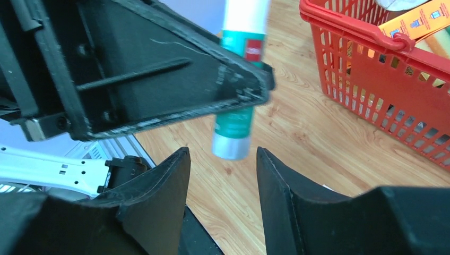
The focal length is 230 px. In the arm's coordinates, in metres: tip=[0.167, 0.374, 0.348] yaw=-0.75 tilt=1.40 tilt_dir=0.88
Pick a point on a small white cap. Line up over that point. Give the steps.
Small white cap: pixel (230, 148)
Spot straight below the gripper: (213, 153)
Error right in the picture ~ 0.021 m
Error up in the picture ~ -0.013 m (as if seen from straight overhead; perspective puts the point's pixel above the landing spot)
Picture right, in the arm's axes = (cos(yaw), sin(yaw)) = (cos(-0.75), sin(-0.75)) = (0.732, -0.682)
Picture up, in the arm's axes = (-sin(yaw), cos(yaw)) = (0.682, 0.732)
Move = error right * picture right + error up * picture up = 0.021 * (0.732, -0.682) + (-0.013) * (0.682, 0.732) = (0.007, -0.024) m
New position = tip + move = (0.167, 0.374) + (0.007, -0.024) = (0.174, 0.350) m
Length of the move = sqrt(0.007**2 + (-0.024)**2) = 0.025 m
Lined up already (within 0.02 m)? 0.025 >= 0.02, so no
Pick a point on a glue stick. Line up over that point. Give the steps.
Glue stick: pixel (245, 11)
Spot straight below the gripper: (213, 153)
Error right in the picture ~ 0.041 m
Error up in the picture ~ 0.025 m
Picture right, in the arm's axes = (cos(yaw), sin(yaw)) = (cos(-0.75), sin(-0.75)) = (0.732, -0.682)
Picture up, in the arm's axes = (-sin(yaw), cos(yaw)) = (0.682, 0.732)
Move = error right * picture right + error up * picture up = 0.041 * (0.732, -0.682) + 0.025 * (0.682, 0.732) = (0.047, -0.010) m
New position = tip + move = (0.167, 0.374) + (0.047, -0.010) = (0.214, 0.364) m
Length of the move = sqrt(0.047**2 + (-0.010)**2) = 0.048 m
Lined up already (within 0.02 m)? 0.048 >= 0.02, so no
